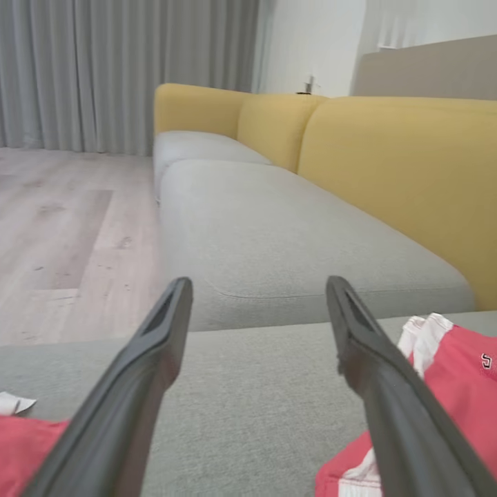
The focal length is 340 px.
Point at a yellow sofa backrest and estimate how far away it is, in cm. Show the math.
Position in the image: (459, 168)
Edge pixels: (475, 298), (487, 100)
Apparent span = sqrt((487 - 475)^2 + (298 - 100)^2) = 198 px
True span ≈ 44.6 cm
Depth = focal length * true span / apparent span = 340 * 44.6 / 198 = 76.6 cm
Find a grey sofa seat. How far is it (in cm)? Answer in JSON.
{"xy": [259, 233], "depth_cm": 65.6}
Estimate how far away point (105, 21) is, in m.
2.785
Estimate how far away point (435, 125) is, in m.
0.819
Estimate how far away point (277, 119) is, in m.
1.783
